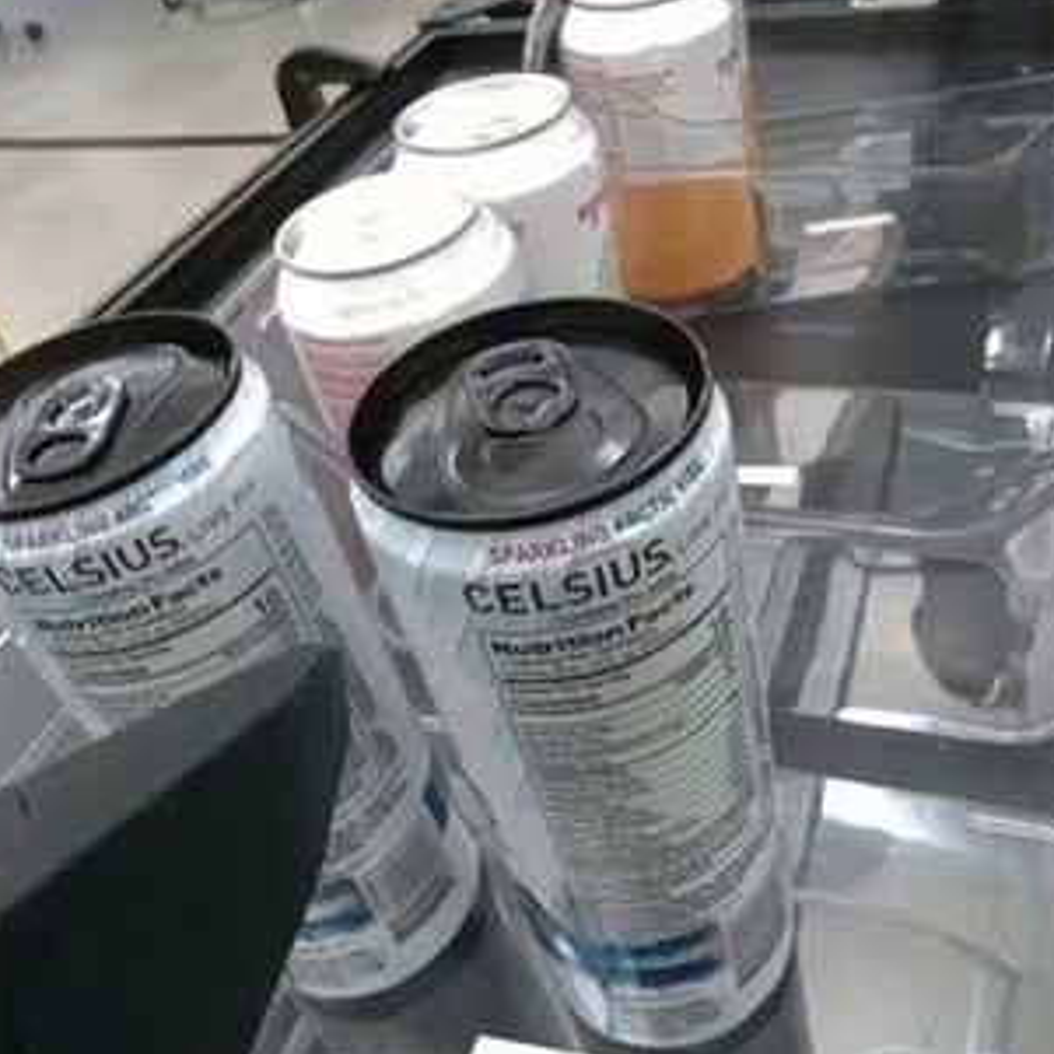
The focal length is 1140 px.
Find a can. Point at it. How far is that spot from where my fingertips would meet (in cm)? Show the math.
Where the fingertips would meet: at (745, 705), depth ≈ 11.0 cm
Can: at (541, 428), depth ≈ 15.9 cm
Ahead = object depth - fingertip depth = 15.9 - 11.0 = 4.9 cm
Right of the fingertips ≈ -2.4 cm
Down from the fingertips ≈ -3.0 cm
Total distance = sqrt(ahead^2 + right^2 + down^2) = sqrt(4.9^2 + (-2.4)^2 + (-3.0)^2) = 6.2 cm
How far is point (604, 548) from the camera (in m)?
0.15
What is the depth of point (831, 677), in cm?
31.0
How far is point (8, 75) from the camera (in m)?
4.00
